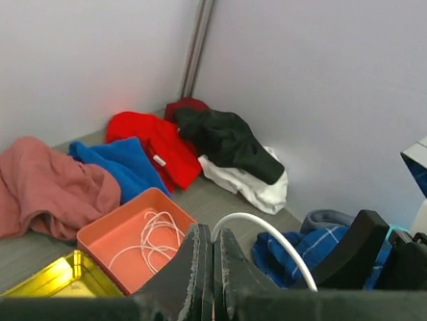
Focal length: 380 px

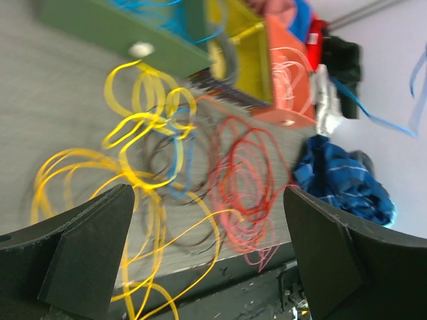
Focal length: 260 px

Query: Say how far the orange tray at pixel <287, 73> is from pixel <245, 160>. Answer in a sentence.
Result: A string stretched from the orange tray at pixel <287, 73> to pixel <245, 160> would measure 30.9 cm.
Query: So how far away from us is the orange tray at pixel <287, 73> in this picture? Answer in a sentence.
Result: The range from the camera to the orange tray at pixel <287, 73> is 65.2 cm.
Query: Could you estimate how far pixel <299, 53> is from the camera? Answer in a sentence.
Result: Along the camera's viewing axis, pixel <299, 53> is 63.1 cm out.
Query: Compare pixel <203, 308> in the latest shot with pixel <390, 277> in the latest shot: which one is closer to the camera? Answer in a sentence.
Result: Comparing how far pixel <203, 308> in the latest shot and pixel <390, 277> in the latest shot are from the camera, the nearer is pixel <390, 277> in the latest shot.
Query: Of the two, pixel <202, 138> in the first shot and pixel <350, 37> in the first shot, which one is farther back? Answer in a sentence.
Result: Of pixel <202, 138> in the first shot and pixel <350, 37> in the first shot, the more distant from the viewpoint is pixel <202, 138> in the first shot.
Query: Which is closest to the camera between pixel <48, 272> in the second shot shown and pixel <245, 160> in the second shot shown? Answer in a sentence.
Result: For pixel <48, 272> in the second shot shown versus pixel <245, 160> in the second shot shown, closer to the camera is pixel <48, 272> in the second shot shown.
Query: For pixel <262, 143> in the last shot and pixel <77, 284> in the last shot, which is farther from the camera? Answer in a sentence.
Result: Depth comparison of pixel <262, 143> in the last shot and pixel <77, 284> in the last shot: the farther is pixel <262, 143> in the last shot.
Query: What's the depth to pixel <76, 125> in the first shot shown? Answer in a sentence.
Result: Pixel <76, 125> in the first shot shown lies at roughly 82.9 cm from the camera.
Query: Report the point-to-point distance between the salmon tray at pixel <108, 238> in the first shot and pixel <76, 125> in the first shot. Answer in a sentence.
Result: The distance separating the salmon tray at pixel <108, 238> in the first shot and pixel <76, 125> in the first shot is roughly 28.4 cm.
